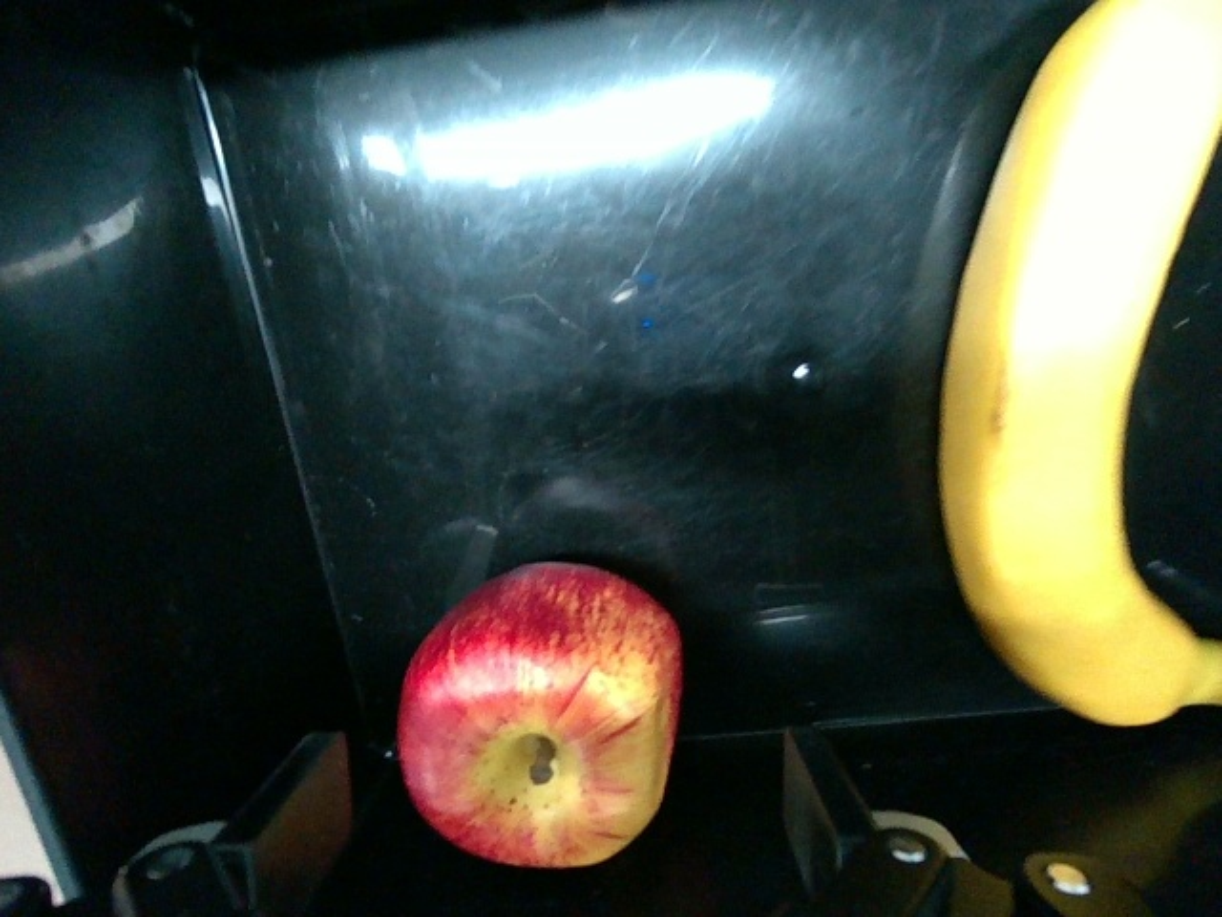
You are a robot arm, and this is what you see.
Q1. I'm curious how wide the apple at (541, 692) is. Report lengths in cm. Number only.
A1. 6.5

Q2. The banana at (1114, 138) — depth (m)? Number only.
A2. 0.156

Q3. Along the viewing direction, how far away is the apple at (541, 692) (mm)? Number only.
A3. 162

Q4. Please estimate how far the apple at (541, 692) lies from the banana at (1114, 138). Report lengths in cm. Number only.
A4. 17.1

